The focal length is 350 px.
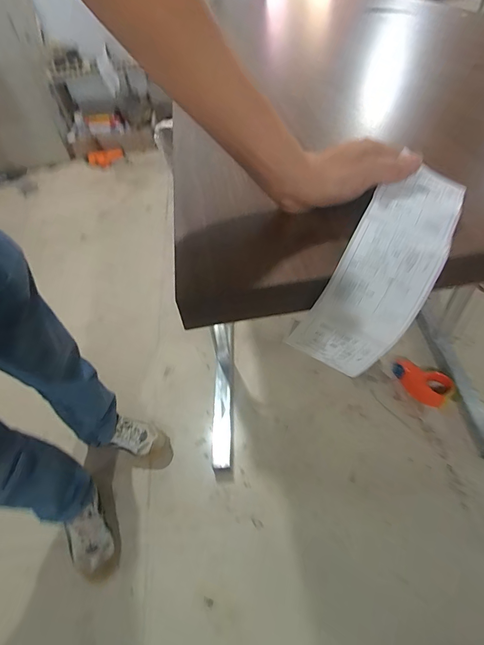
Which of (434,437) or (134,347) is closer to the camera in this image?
(434,437)

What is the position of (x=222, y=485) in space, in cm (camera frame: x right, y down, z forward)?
(-5.5, 45.3, 98.5)

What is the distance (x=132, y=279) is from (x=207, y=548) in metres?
1.060

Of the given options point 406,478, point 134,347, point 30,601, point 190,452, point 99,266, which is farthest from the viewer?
point 99,266

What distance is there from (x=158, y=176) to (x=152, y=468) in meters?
1.816

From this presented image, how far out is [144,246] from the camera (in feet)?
5.662

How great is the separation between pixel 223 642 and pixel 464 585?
21.48 inches

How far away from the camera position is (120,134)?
2.511 m

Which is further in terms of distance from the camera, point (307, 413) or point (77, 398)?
point (307, 413)

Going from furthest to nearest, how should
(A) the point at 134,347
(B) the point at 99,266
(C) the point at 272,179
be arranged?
(B) the point at 99,266 > (A) the point at 134,347 > (C) the point at 272,179

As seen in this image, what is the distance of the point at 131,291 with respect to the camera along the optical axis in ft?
4.874

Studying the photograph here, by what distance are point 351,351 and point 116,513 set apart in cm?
89.1

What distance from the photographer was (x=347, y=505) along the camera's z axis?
0.900m

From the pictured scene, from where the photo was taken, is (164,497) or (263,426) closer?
(164,497)

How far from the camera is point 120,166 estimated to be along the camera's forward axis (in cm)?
238.3

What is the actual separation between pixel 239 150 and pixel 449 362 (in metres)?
1.088

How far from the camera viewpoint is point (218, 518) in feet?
3.078

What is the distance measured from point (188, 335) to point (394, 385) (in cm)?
75.2

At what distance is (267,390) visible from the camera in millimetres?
1190

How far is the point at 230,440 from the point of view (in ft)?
3.513

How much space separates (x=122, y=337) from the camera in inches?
53.89

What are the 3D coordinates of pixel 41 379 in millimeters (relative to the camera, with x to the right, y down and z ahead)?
(-405, 116, 717)

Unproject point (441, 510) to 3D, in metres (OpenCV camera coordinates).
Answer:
(0.504, 0.475, 0.898)
